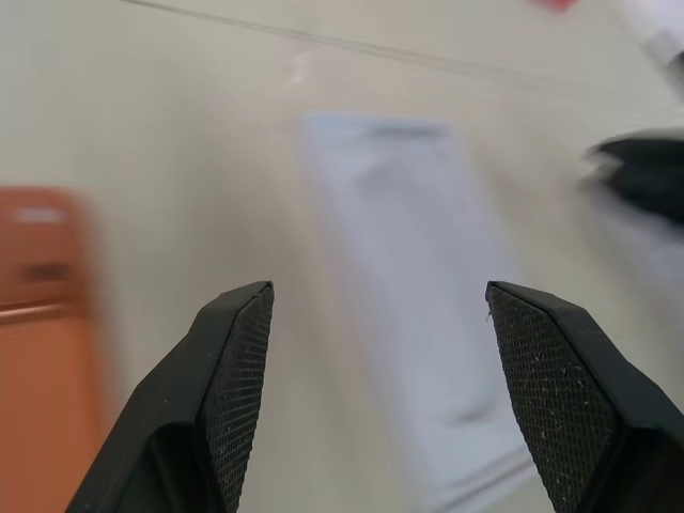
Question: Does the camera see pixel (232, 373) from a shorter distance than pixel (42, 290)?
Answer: yes

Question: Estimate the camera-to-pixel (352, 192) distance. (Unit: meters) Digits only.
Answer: 0.218

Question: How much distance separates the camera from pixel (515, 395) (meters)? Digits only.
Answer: 0.087

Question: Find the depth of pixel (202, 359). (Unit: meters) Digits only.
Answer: 0.065

